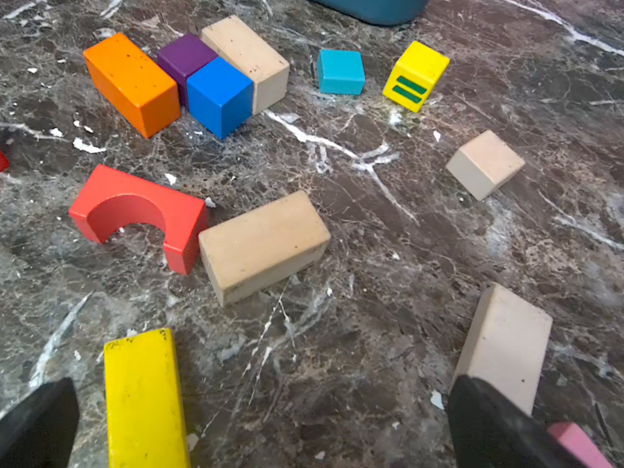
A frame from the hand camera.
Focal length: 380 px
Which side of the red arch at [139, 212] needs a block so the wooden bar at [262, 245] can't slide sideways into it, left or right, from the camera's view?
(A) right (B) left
A
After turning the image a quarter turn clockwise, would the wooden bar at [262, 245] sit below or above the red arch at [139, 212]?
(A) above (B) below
B
